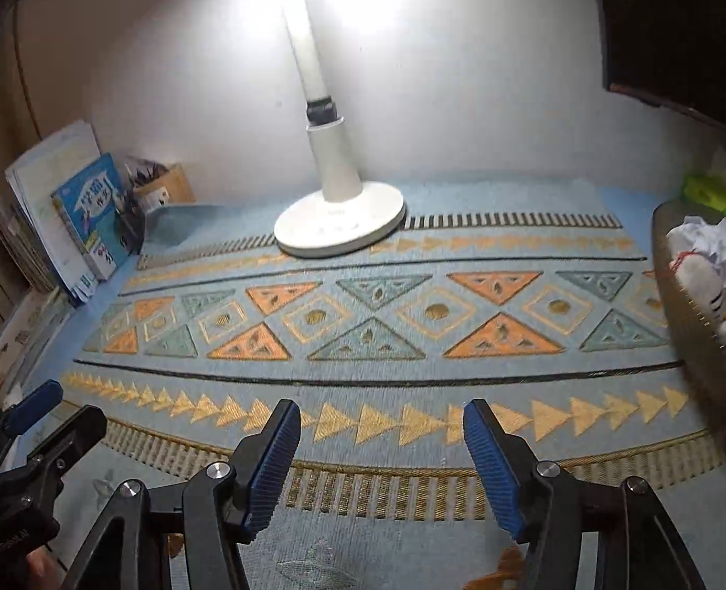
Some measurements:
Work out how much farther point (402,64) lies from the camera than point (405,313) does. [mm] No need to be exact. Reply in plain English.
With point (405,313) set to zero depth, point (402,64) sits at 74 millimetres.

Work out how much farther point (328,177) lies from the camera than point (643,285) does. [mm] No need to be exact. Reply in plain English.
With point (643,285) set to zero depth, point (328,177) sits at 157 millimetres.

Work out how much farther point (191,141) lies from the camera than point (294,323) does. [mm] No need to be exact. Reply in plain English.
With point (294,323) set to zero depth, point (191,141) sits at 158 millimetres.

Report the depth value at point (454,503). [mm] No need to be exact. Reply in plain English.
From the lens, point (454,503) is about 137 millimetres away.

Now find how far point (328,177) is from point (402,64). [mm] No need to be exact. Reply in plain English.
From point (402,64) to point (328,177) it is 174 millimetres.

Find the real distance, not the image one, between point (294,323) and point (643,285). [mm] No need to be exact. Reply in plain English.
The Euclidean distance from point (294,323) to point (643,285) measures 317 millimetres.

